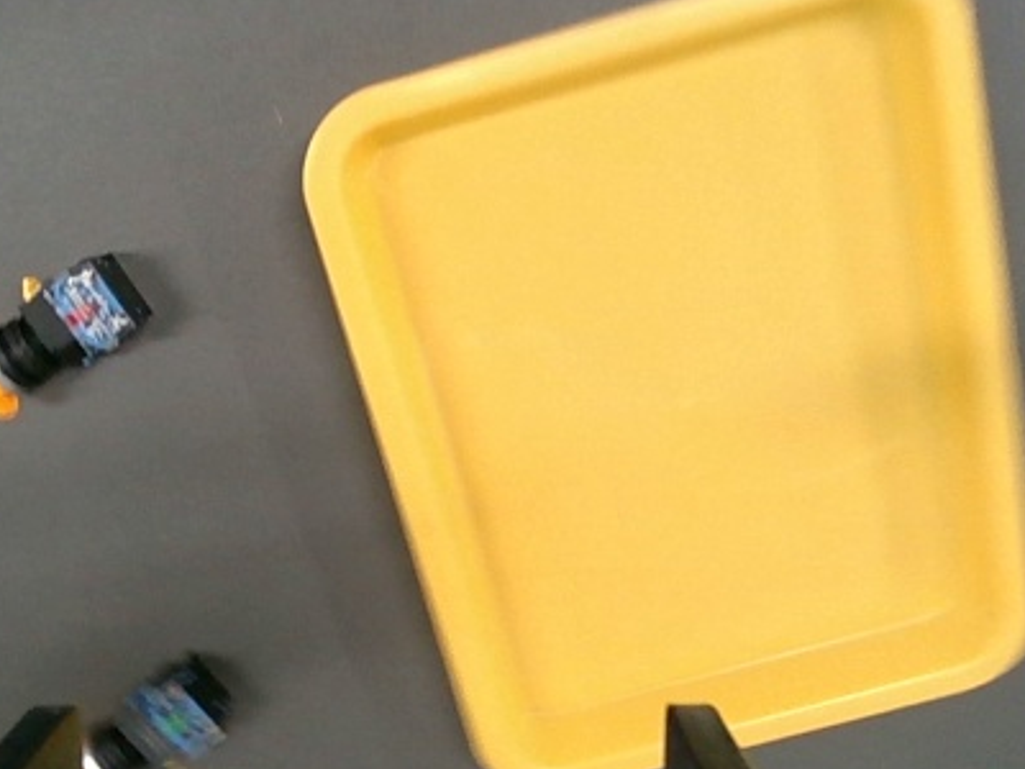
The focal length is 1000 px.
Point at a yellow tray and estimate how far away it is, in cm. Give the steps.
Position in the image: (664, 265)
Edge pixels: (390, 469), (1005, 289)
Size in pixels = sqrt((1005 - 390)^2 + (469 - 289)^2) = 641 px
Physical size ≈ 26.5 cm
Depth = focal length * physical size / size in pixels = 1000 * 26.5 / 641 = 41.3 cm
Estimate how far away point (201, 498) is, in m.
0.455
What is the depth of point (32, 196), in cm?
41.6
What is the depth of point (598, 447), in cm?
44.7
